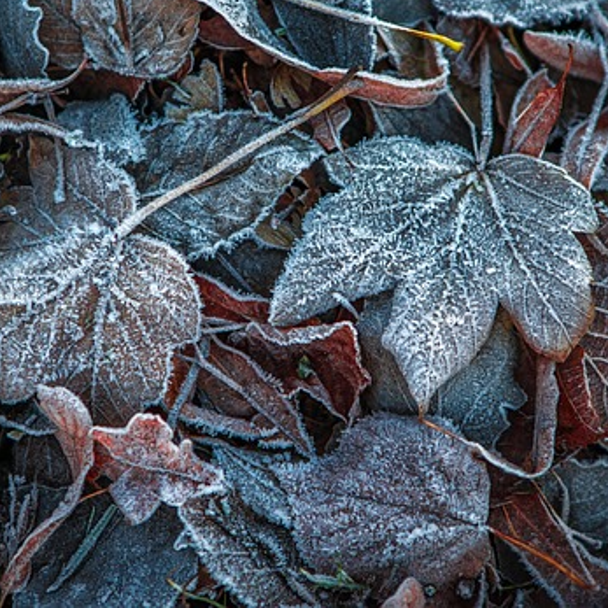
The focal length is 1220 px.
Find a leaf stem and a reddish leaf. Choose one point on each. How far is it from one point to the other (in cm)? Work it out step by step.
Leaf stem: at (240, 153), depth ≈ 34.3 cm
Reddish leaf: at (77, 465), depth ≈ 33.1 cm
Gap across the image ≈ 9.6 cm
Depth gap = 34.3 − 33.1 = 1.2 cm
Straight-line distance = √(gap across the image² + depth gap²) = √(9.6² + 1.2²) = 9.7 cm
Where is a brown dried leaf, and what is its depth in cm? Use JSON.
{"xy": [62, 293], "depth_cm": 33.5}
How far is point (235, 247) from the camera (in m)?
0.35
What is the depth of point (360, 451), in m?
0.34
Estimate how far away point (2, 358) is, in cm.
33.3
